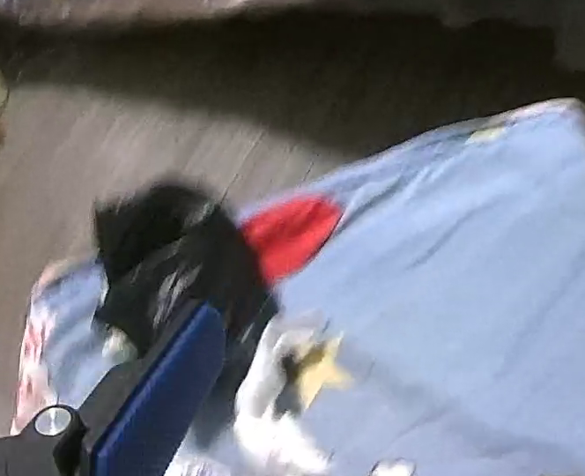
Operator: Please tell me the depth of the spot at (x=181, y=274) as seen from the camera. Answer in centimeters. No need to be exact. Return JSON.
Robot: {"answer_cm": 34}
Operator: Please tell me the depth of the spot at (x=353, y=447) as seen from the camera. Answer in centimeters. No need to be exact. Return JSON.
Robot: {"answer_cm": 30}
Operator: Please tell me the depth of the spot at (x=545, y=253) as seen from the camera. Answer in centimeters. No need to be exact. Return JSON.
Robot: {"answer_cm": 30}
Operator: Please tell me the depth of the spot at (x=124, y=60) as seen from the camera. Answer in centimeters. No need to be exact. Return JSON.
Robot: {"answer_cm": 119}
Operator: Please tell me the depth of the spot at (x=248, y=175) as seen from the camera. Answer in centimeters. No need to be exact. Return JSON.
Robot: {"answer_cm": 80}
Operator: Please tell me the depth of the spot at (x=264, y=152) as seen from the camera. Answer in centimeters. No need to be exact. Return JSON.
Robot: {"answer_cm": 81}
